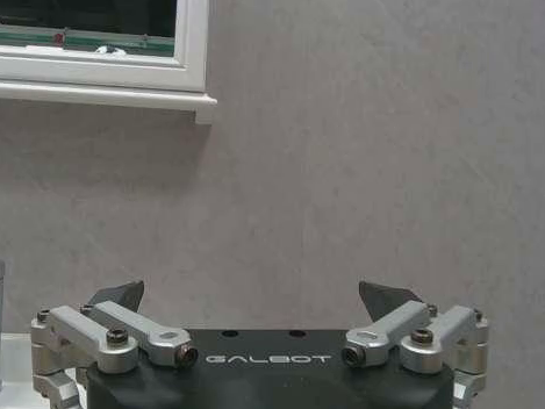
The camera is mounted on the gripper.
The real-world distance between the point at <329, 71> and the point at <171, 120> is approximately 28.3 cm.
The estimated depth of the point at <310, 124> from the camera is 77.8 cm.
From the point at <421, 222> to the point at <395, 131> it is 16.2 cm.
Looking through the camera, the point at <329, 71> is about 78.4 cm away.
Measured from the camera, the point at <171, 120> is 74.0 cm away.
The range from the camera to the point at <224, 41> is 75.5 cm.
